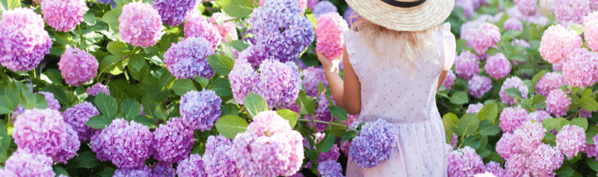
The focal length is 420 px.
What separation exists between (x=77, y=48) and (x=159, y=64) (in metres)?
0.38

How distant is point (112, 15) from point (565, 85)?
7.51ft

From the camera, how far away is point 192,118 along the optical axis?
4.45 feet

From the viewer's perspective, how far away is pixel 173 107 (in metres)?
1.61

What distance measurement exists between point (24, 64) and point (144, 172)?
1.70 feet

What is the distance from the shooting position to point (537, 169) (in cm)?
193

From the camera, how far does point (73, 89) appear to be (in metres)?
1.81

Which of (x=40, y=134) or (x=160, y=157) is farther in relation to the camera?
(x=160, y=157)

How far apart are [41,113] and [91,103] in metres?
0.30

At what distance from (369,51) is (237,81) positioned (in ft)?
1.95

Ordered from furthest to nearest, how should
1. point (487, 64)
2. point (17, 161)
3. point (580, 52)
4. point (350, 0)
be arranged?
1. point (487, 64)
2. point (580, 52)
3. point (350, 0)
4. point (17, 161)

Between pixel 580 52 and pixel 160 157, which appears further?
pixel 580 52

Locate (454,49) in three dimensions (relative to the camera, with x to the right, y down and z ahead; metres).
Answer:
(0.68, -0.17, 1.85)

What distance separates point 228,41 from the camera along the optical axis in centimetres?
216

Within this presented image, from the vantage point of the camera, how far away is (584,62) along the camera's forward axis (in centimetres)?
199

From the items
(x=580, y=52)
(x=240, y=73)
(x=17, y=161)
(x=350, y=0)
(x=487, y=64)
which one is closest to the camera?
(x=17, y=161)

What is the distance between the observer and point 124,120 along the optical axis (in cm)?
142

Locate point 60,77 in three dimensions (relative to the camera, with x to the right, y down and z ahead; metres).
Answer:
(-0.97, -0.04, 1.68)

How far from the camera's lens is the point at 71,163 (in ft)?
4.99

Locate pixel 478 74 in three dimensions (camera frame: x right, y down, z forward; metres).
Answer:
(1.29, -0.10, 3.03)

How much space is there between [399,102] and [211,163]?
2.89 ft

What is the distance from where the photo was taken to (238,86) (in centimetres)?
137
